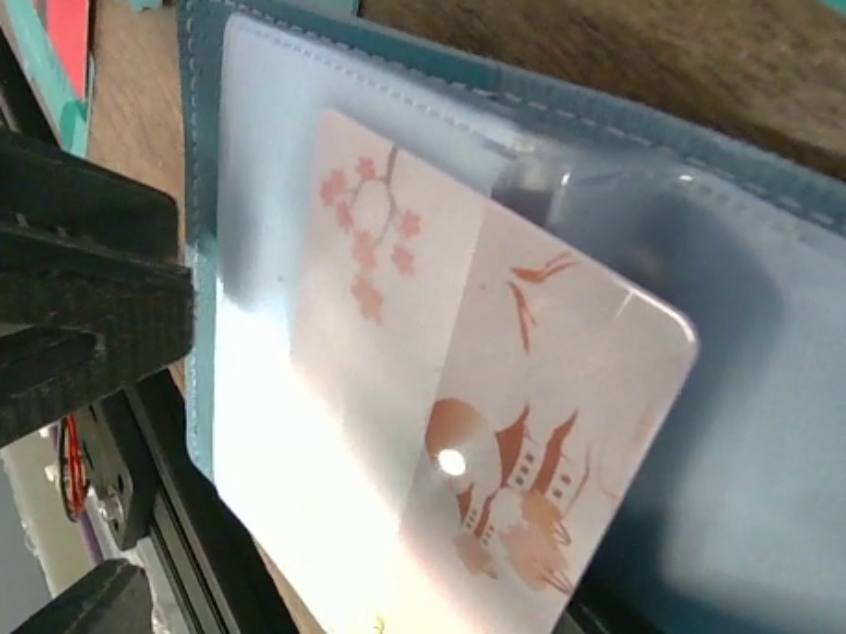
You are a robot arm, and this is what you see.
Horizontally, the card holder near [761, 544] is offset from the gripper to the right.
